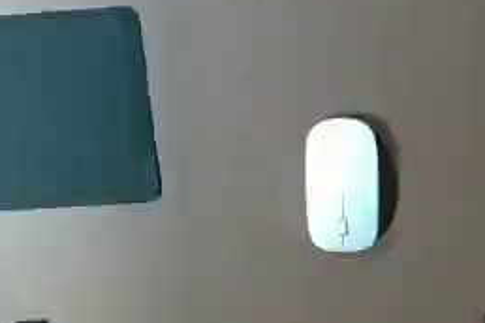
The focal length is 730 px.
[request] Looking at the picture, what's the actual width of the mouse? Tell me briefly.
[reply] A grasp on the mouse requires a jaw opening of about 0.058 metres.
[request] How far does the mouse extend at its longest? Tell me briefly.
[reply] The overall length of the mouse works out to 0.112 metres.
